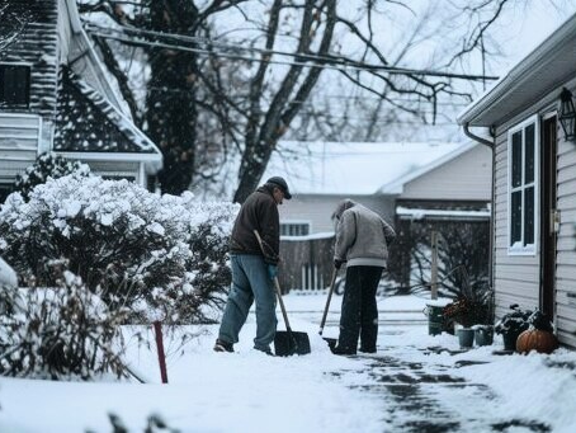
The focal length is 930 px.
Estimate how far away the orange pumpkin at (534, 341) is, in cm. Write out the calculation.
Endpoints: (515, 342), (558, 342)
Physical size ≈ 40.9 cm
Size in pixels = 558 - 515 = 43 px
Distance = focal length × physical size / size in pixels = 930 × 40.9 / 43 = 884.6 cm
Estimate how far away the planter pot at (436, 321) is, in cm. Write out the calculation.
Endpoints: (435, 304), (434, 335)
Physical size ≈ 40.9 cm
Size in pixels = √((435 - 434)² + (335 - 304)²) = 31 px
Distance = focal length × physical size / size in pixels = 930 × 40.9 / 31 = 1227.0 cm
